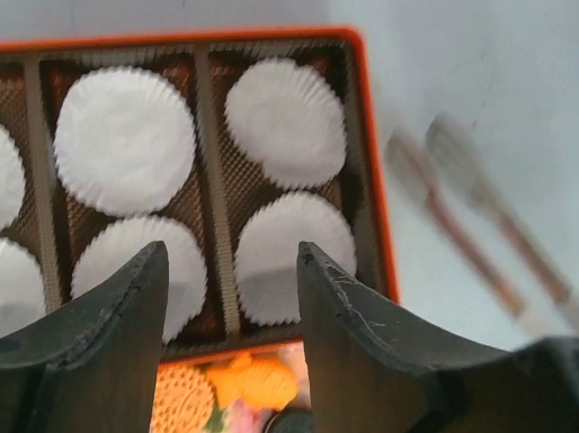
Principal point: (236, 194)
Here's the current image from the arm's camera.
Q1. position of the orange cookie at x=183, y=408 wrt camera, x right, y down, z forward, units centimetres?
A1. (-3.6, 14.4, 32.2)

